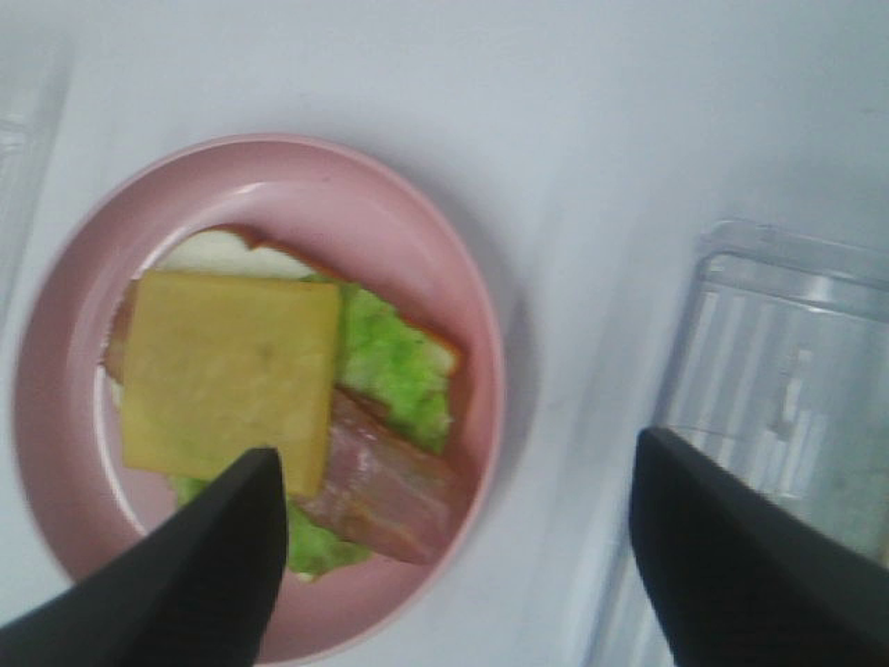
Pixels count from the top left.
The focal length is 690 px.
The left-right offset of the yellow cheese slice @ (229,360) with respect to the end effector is 0.080 m to the left.
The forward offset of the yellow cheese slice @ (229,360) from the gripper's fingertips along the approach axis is 0.146 m.
